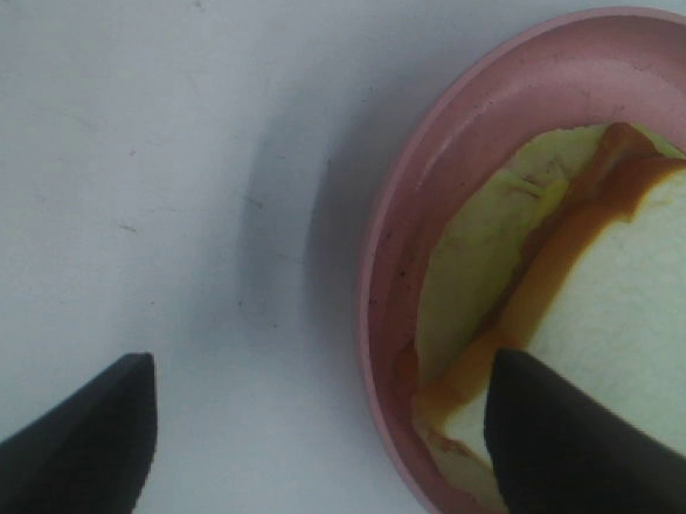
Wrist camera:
> How far does the TCP still need to travel forward to reach the level of the pink plate @ column 385, row 277? Tell me briefly.
95 mm or so.
> Do I correct left or right to get aligned with the sandwich @ column 609, row 325? Tell me briefly.
Looks like right.
> pointing line of jaws within 12 mm of the pink plate @ column 385, row 277
Write 1 for yes and 0 for no.
0
> What's the approach distance from the fingertips to the sandwich @ column 609, row 325? Tell me briefly.
Still 64 mm.
